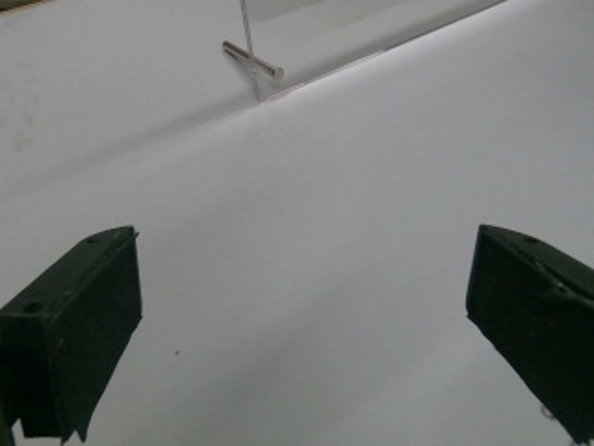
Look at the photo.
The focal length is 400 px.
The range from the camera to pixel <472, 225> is 8 inches.
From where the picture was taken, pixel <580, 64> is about 11 inches away.
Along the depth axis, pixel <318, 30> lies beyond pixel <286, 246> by 5 inches.
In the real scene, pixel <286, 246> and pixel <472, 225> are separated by 3 inches, point to point.
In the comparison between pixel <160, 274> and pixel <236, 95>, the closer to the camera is pixel <160, 274>.
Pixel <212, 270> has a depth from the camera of 7 inches.
